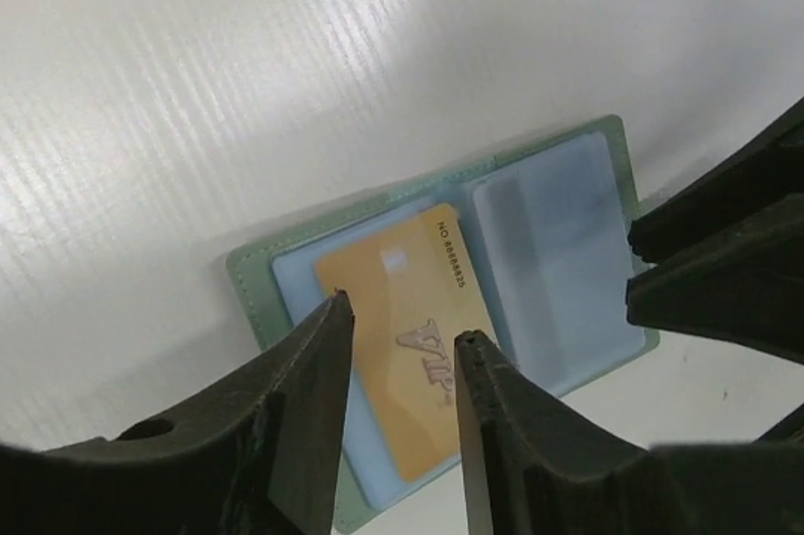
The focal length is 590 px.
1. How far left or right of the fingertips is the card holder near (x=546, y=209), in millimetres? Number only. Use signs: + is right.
+52
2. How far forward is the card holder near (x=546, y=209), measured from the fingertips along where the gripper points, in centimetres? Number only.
7.8
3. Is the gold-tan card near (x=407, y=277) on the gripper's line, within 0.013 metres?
No.
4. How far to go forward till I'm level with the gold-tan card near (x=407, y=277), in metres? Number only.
0.045
